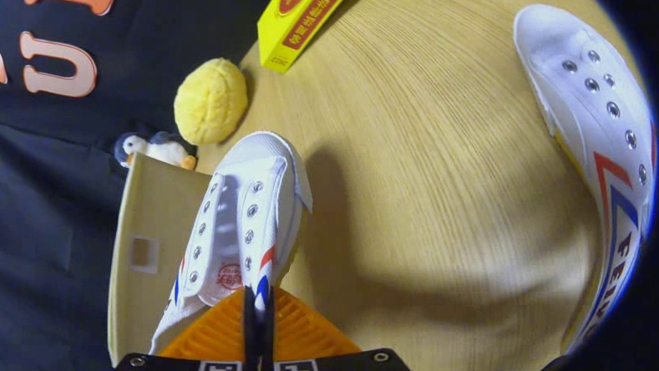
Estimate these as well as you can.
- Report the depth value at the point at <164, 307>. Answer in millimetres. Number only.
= 175
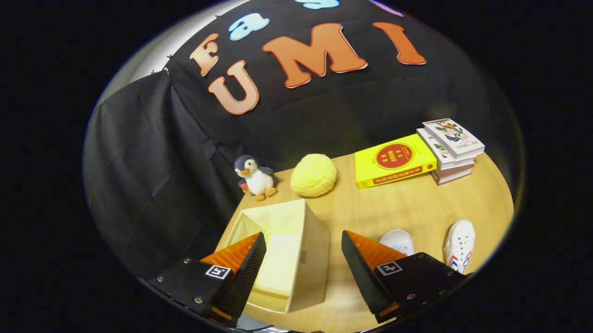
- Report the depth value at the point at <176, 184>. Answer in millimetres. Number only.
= 706
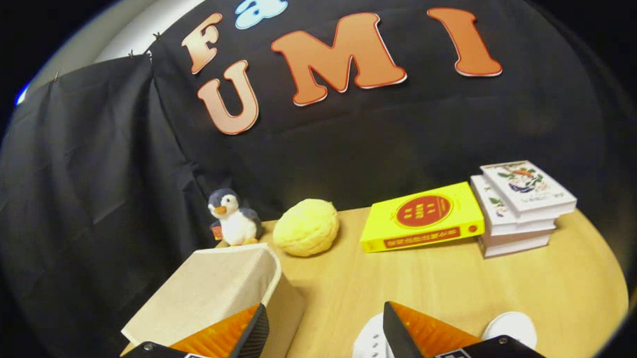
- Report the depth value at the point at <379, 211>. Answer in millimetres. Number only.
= 548
